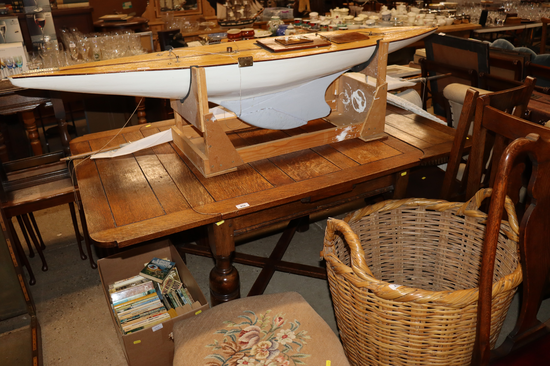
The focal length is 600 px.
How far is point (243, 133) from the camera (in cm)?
243.1
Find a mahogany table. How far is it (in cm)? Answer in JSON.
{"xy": [257, 185], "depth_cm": 205.1}
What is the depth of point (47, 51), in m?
3.18
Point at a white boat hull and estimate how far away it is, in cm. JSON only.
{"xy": [235, 86], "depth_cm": 211.3}
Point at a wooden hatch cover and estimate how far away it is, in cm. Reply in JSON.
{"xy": [293, 45], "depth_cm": 220.7}
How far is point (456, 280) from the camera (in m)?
2.20
